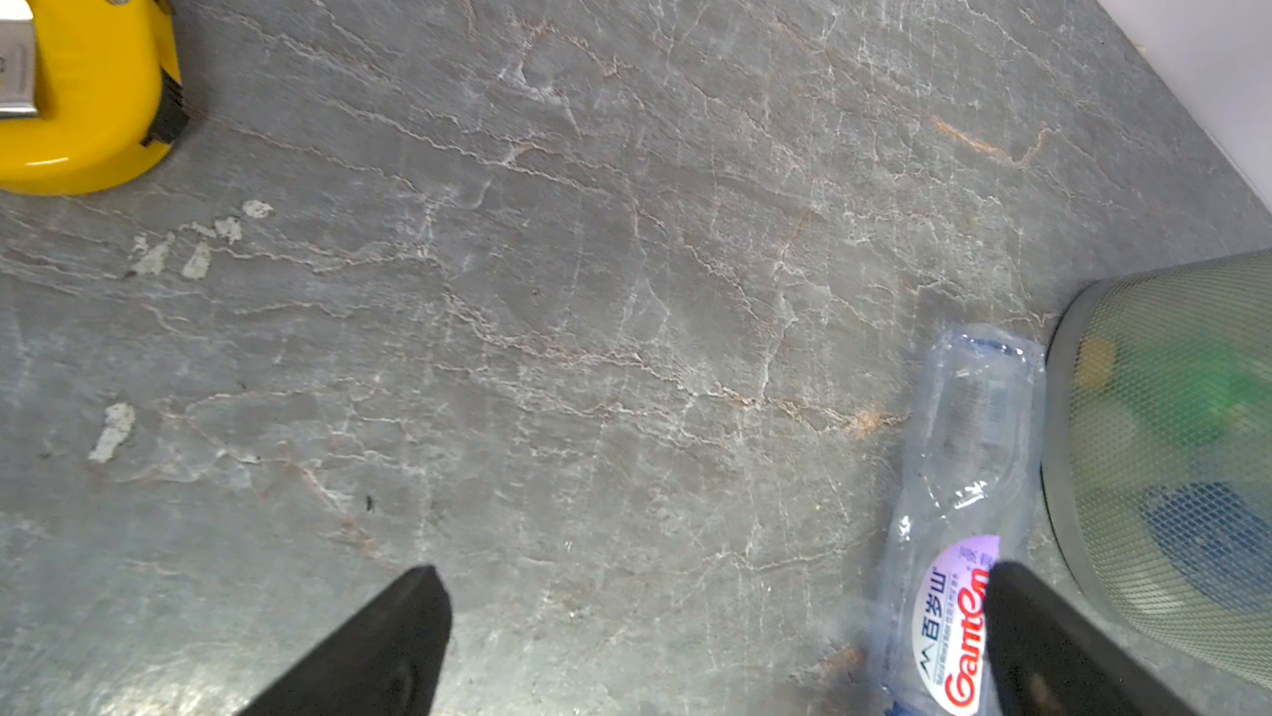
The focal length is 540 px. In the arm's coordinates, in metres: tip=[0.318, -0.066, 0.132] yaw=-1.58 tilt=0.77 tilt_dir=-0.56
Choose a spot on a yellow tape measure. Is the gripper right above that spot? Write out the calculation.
Yellow tape measure: at (92, 70)
Where the gripper would land: (549, 495)
Gap right in the image ≈ -0.127 m
Gap up in the image ≈ 0.112 m
Image right, in the arm's axes = (cos(yaw), sin(yaw)) = (cos(-1.58), sin(-1.58)) = (-0.009, -1.000)
Image up, in the arm's axes = (-sin(yaw), cos(yaw)) = (1.000, -0.009)
Move = gap right * image right + gap up * image up = -0.127 * (-0.009, -1.000) + 0.112 * (1.000, -0.009) = (0.113, 0.126) m
Target = tip + move = (0.318, -0.066) + (0.113, 0.126) = (0.431, 0.060) m
Length of the move = sqrt(0.113^2 + 0.126^2) = 0.169 m
Lined up (within 0.02 m)? 0.169 >= 0.02, so no
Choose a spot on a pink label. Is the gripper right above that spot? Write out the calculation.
Pink label: at (948, 612)
Where the gripper would land: (549, 495)
Gap right in the image ≈ 0.146 m
Gap up in the image ≈ -0.046 m
Image right, in the arm's axes = (cos(yaw), sin(yaw)) = (cos(-1.58), sin(-1.58)) = (-0.009, -1.000)
Image up, in the arm's axes = (-sin(yaw), cos(yaw)) = (1.000, -0.009)
Move = gap right * image right + gap up * image up = 0.146 * (-0.009, -1.000) + (-0.046) * (1.000, -0.009) = (-0.047, -0.146) m
Target = tip + move = (0.318, -0.066) + (-0.047, -0.146) = (0.271, -0.212) m
Length of the move = sqrt((-0.047)^2 + (-0.146)^2) = 0.153 m
Lined up (within 0.02 m)? 0.153 >= 0.02, so no
